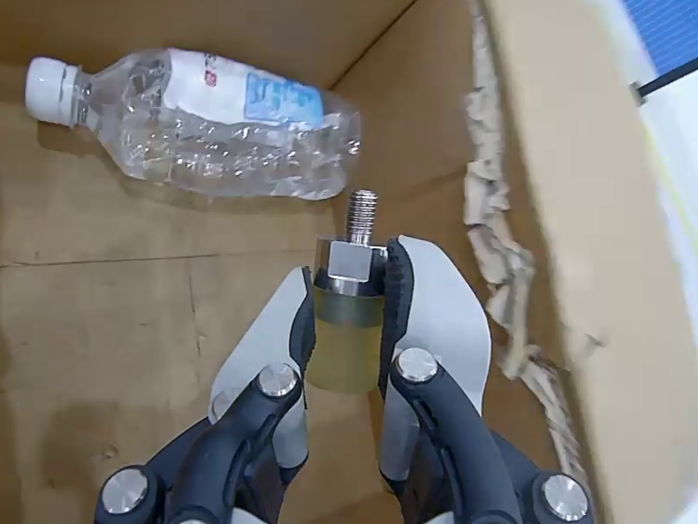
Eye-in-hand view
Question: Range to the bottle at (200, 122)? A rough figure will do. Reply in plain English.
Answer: From where the picture was taken, the bottle at (200, 122) is about 0.24 m away.

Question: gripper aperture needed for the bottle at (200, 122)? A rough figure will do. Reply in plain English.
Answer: The span of the bottle at (200, 122) from edge to edge is 0.08 m.

